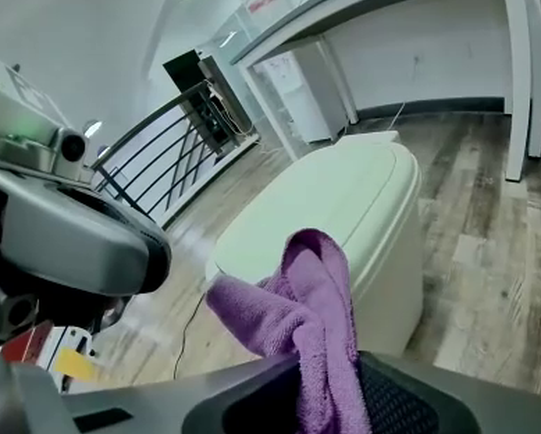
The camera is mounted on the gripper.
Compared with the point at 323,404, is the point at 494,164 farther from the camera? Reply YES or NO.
YES.
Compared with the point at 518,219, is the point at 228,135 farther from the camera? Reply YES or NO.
YES.
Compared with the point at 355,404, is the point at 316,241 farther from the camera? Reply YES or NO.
YES.
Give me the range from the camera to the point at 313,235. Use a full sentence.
The camera sees the point at 313,235 at a depth of 13.1 cm.
